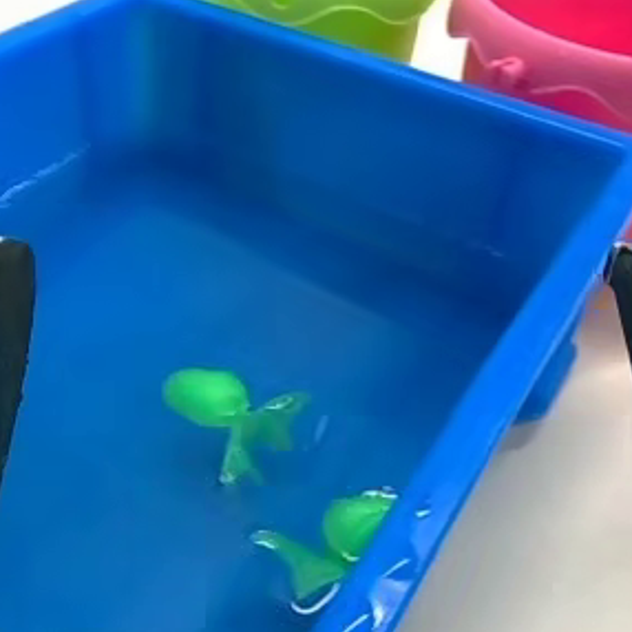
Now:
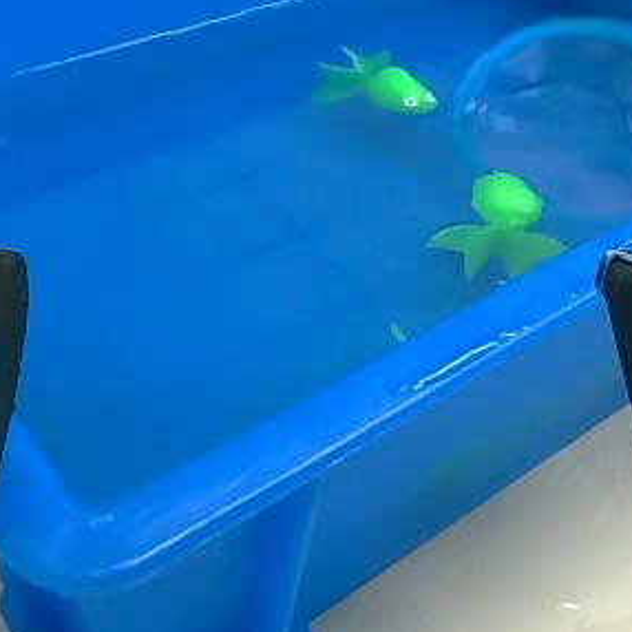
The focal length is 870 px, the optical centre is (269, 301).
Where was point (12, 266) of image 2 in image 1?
on the gripper
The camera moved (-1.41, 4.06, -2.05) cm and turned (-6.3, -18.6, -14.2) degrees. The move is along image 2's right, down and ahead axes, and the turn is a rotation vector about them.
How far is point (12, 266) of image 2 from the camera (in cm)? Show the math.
Same point in image 1: it moves with the camera, so can't triangulate
Depth by eye ≈ 9.3 cm
